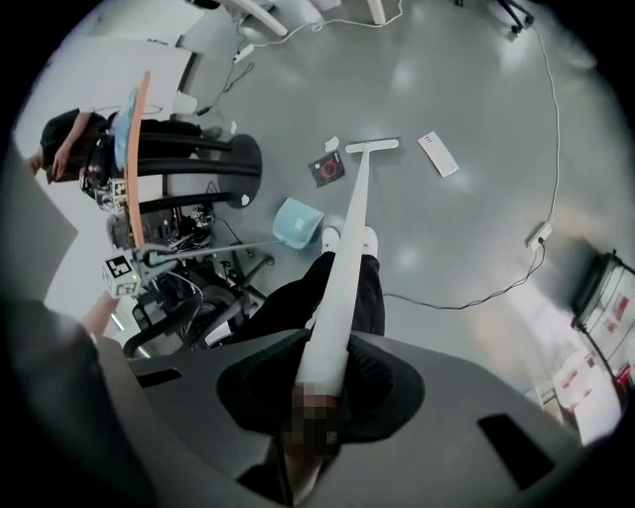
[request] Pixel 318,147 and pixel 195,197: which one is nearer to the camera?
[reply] pixel 318,147
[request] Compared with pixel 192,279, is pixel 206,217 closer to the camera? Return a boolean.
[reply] False
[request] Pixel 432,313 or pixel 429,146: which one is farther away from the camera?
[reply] pixel 432,313
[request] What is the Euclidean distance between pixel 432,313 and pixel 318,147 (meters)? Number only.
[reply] 1.141
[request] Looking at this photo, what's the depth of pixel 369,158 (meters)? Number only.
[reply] 0.630
